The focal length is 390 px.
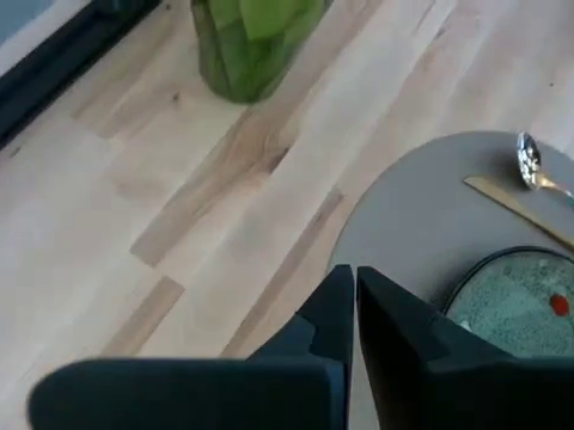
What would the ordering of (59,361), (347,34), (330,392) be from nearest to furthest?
1. (330,392)
2. (59,361)
3. (347,34)

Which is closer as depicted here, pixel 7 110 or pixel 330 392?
pixel 330 392

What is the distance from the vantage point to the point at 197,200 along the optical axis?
28.1cm

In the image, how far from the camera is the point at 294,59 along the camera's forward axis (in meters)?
0.322

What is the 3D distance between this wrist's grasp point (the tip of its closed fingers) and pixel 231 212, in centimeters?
18.8

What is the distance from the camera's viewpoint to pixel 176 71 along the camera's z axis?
0.297 meters

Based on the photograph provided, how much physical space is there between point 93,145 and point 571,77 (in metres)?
0.472

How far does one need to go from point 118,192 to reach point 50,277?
0.066 meters

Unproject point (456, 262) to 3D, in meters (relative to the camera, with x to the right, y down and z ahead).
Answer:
(0.145, 0.040, 0.318)

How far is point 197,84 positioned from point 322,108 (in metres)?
0.098

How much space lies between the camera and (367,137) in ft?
1.060

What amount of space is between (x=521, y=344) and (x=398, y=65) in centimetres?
27.2

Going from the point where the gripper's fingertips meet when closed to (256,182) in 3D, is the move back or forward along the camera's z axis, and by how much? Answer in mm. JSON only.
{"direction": "forward", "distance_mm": 186}

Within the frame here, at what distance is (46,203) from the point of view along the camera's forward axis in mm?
259

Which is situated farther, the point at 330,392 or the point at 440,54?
the point at 440,54

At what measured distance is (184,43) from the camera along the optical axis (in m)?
0.303

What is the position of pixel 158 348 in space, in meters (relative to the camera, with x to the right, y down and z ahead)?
(-0.082, 0.086, 0.257)

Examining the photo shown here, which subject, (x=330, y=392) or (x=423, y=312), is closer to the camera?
(x=330, y=392)

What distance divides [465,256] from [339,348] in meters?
0.299

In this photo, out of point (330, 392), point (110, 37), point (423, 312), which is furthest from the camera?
point (110, 37)

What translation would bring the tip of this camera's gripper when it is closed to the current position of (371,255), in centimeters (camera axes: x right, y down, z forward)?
(4.7, 1.1, 19.5)

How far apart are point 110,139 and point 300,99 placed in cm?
14.3

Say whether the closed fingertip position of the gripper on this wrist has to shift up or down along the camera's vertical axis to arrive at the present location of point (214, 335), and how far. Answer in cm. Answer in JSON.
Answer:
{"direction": "down", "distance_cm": 6.1}

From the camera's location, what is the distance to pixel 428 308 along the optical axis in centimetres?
7.5

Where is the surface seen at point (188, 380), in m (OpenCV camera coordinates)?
(-0.009, 0.014, 0.034)

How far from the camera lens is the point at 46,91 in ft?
0.875

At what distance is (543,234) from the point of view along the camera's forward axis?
346 mm
